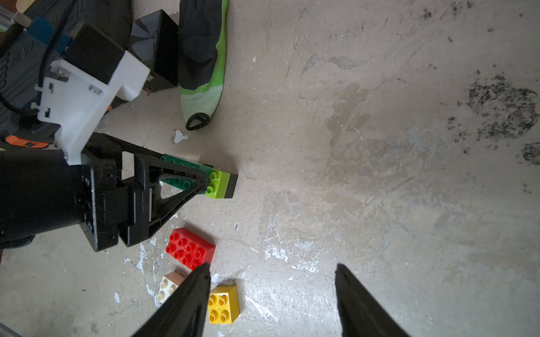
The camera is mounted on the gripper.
As the wrist camera sees it, which direction, left or right, brings the gripper toward contact with the square yellow brick seen at (224, 311)?
left

Would a sideways shift to the camera's right take the gripper toward or away from the square yellow brick seen at (224, 311)?
away from

